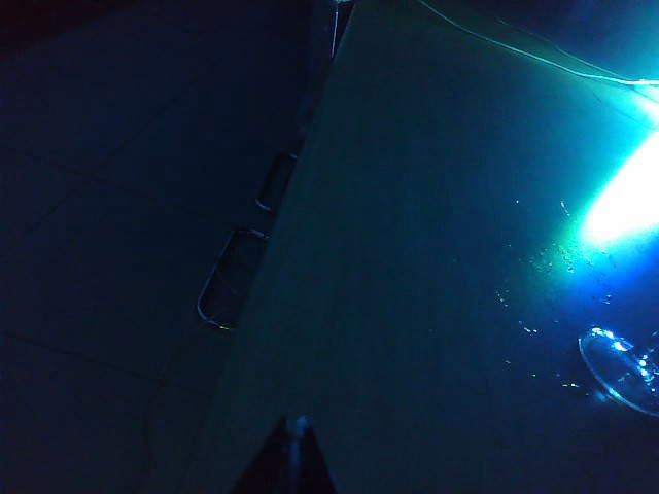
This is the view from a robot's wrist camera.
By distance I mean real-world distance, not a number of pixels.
The distance from point <219, 125> to point <13, 457> is 1.203m.
Point <381, 428> lies at roughly 0.239m from the camera.
Relative to the camera, point <135, 314> is deeper than point <566, 458> by 0.708m.
Between point <574, 458> and point <219, 125>, the one more in the foreground is point <574, 458>.
The distance between the camera and point <159, 298> comes out to 1.012m.
From where the picture was taken, point <13, 457> is about 0.709m away.
